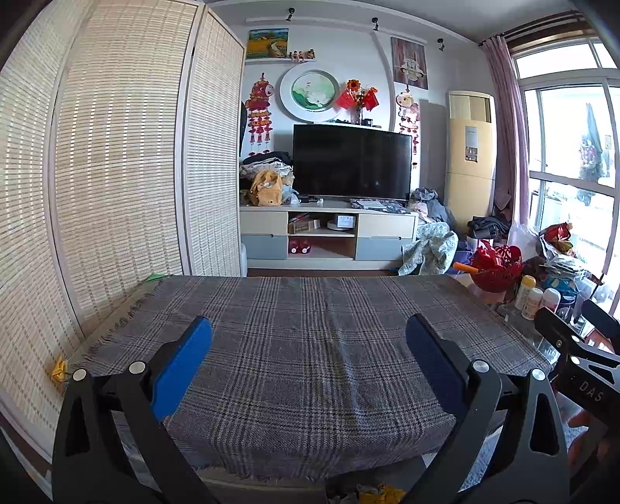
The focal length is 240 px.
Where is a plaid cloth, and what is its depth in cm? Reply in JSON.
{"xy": [310, 349], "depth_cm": 41.6}
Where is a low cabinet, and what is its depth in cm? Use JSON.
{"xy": [328, 232], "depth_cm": 177.6}
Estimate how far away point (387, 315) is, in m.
0.531
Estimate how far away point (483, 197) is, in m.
1.634
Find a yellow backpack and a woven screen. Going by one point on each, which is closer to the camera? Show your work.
Yellow backpack: pixel (267, 188), depth ≈ 163.5 cm
Woven screen: pixel (116, 163), depth ≈ 49.0 cm
Depths: 49.0 < 163.5
Closer: woven screen
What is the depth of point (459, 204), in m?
1.780
